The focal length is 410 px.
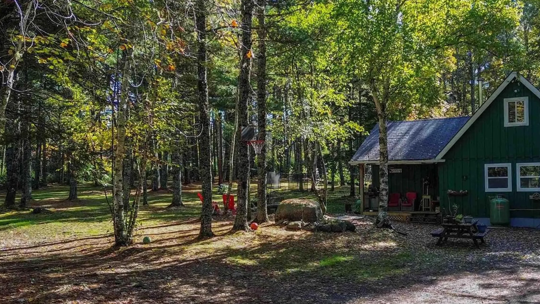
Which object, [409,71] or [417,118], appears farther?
[417,118]

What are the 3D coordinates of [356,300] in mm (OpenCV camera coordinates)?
(1587, 2717, 7281)

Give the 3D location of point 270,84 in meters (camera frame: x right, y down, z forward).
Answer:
(0.11, -4.58, 28.44)

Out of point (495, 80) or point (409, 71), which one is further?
point (495, 80)

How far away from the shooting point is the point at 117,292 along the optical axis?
24.5 feet

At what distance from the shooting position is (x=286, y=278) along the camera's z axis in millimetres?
9077

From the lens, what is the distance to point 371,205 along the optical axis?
839 inches

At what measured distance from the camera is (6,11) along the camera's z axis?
8.35 metres

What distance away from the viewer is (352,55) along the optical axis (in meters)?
14.7

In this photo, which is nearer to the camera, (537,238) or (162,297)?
(162,297)

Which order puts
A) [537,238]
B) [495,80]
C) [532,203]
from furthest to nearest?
[495,80]
[532,203]
[537,238]

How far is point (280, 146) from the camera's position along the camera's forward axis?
27.3m

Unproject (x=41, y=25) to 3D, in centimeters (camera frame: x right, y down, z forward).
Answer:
(-431, -240, 849)

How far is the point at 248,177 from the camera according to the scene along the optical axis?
14025 millimetres

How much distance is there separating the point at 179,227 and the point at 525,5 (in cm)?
2647

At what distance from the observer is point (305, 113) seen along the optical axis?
73.4 ft

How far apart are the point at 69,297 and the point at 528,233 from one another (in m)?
15.1

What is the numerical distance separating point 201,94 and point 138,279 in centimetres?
590

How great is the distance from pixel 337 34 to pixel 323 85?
32.6 ft

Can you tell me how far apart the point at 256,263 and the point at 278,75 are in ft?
56.1

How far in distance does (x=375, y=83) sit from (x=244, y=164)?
20.3 ft

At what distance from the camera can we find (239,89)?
46.5 ft

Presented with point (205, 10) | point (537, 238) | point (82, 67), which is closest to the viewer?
point (205, 10)
